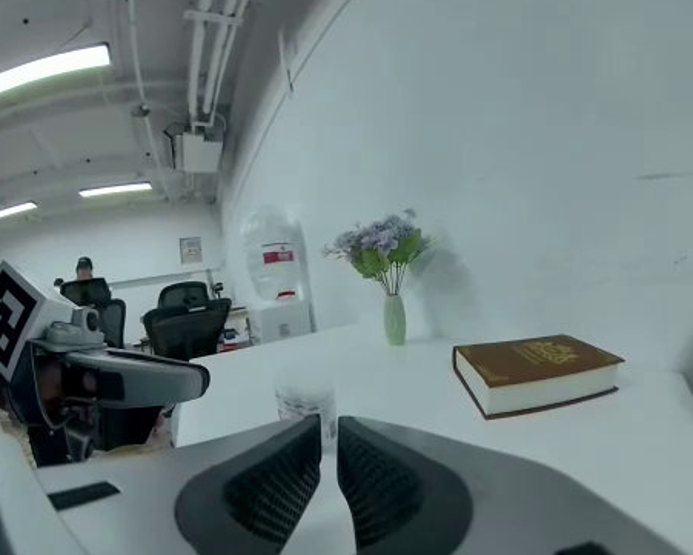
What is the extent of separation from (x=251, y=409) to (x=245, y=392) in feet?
0.232

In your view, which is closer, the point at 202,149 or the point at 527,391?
the point at 527,391

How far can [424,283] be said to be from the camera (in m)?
0.644

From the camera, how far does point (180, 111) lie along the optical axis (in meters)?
2.287

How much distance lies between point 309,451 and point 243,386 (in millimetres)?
385

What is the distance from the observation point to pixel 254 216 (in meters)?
1.238

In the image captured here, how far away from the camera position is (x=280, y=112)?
57.26 inches

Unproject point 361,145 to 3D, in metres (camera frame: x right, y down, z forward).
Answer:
(0.062, -0.492, 0.816)

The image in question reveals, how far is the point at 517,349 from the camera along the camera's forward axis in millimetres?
331

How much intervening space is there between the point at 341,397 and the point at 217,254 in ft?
17.081

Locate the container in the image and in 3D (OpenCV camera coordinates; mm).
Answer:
[305, 403], at (-41, 127, 210)

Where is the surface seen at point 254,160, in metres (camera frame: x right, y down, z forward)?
(-0.886, -1.172, 2.087)

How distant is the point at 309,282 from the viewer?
4.205ft

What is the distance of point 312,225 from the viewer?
119.3cm

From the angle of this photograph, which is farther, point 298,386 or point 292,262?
point 292,262

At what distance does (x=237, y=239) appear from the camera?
319.9 cm

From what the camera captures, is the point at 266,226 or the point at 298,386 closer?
the point at 298,386

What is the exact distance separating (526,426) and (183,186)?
556.8cm
